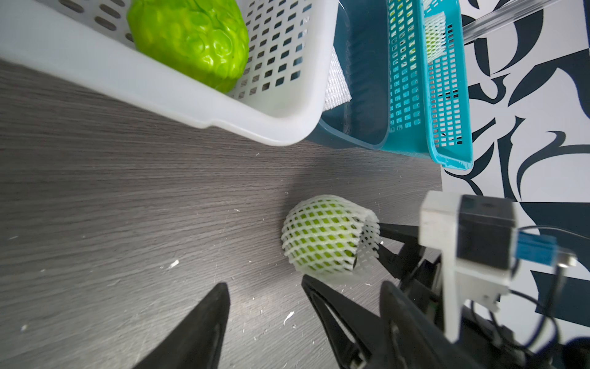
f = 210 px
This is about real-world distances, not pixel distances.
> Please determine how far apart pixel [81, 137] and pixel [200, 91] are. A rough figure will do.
Approximately 11 centimeters
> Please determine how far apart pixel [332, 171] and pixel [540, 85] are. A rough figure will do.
Approximately 64 centimeters
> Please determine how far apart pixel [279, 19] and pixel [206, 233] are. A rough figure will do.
Approximately 18 centimeters
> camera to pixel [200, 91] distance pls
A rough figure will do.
Approximately 8 centimeters
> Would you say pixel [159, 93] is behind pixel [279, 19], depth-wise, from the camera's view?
No
